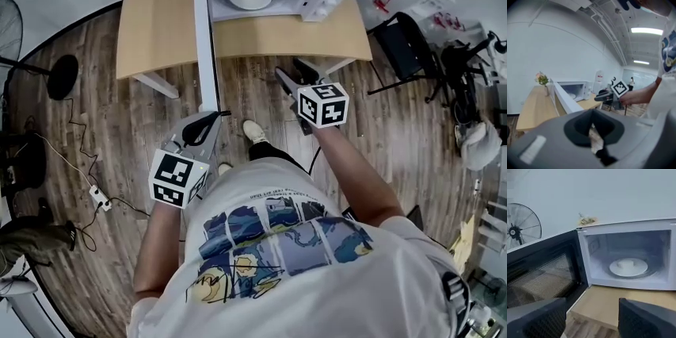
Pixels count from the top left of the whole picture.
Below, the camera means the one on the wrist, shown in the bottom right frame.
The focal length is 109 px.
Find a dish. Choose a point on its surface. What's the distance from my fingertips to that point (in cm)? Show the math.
Where the fingertips would meet: at (585, 296), depth ≈ 10.7 cm
Dish: at (630, 266), depth ≈ 41.8 cm
Ahead = object depth - fingertip depth = 41.8 - 10.7 = 31.1 cm
Right of the fingertips ≈ 15.7 cm
Down from the fingertips ≈ 3.5 cm
Straight-line distance = sqrt(ahead^2 + right^2 + down^2) = sqrt(31.1^2 + 15.7^2 + 3.5^2) = 35.0 cm
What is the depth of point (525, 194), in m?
1.82
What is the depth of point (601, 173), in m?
1.06
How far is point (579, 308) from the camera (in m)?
0.33
